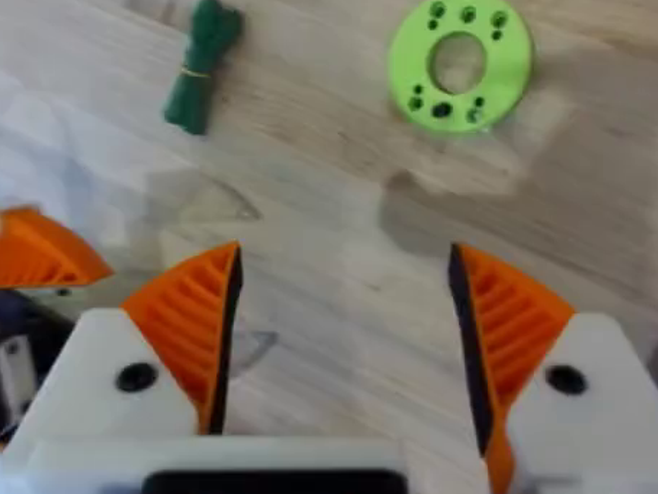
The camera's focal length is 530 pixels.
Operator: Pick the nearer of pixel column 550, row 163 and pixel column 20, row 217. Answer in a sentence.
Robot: That's pixel column 20, row 217.
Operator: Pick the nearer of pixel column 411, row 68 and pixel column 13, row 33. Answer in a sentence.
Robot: That's pixel column 411, row 68.
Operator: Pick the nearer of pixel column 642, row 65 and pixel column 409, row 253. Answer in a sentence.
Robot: That's pixel column 642, row 65.
